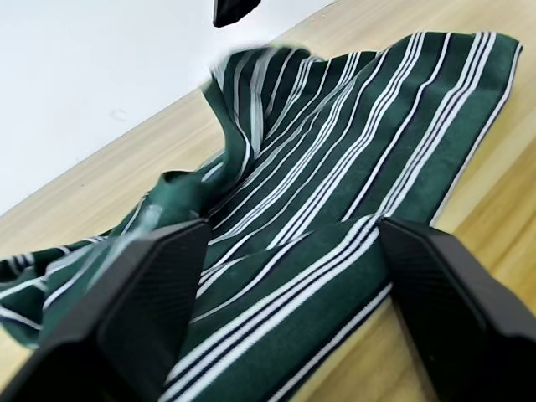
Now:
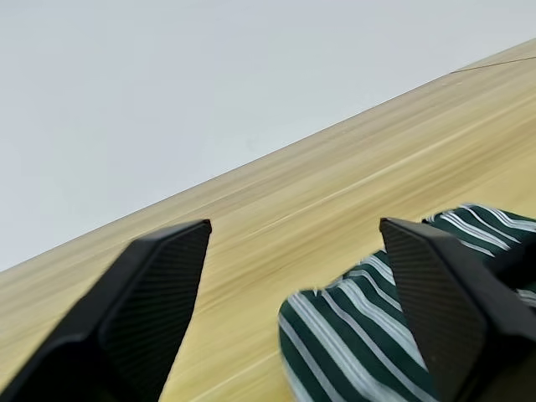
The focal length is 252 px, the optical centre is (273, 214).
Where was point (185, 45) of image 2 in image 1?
out of view
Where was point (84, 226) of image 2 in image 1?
out of view
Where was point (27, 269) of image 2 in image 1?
out of view
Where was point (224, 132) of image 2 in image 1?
[36, 84]
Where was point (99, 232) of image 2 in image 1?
out of view
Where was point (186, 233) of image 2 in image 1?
on the gripper
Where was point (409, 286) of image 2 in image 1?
on the gripper
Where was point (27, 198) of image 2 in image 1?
out of view
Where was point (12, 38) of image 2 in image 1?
out of view
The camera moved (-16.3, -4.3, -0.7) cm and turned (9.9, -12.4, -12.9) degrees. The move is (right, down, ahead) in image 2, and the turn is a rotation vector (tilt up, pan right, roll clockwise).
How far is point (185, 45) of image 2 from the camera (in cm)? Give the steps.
Match in image 1: out of view, so can't triangulate
Estimated depth ≈ 52.8 cm
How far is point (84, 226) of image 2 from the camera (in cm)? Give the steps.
Match in image 1: out of view, so can't triangulate
Estimated depth ≈ 58.2 cm
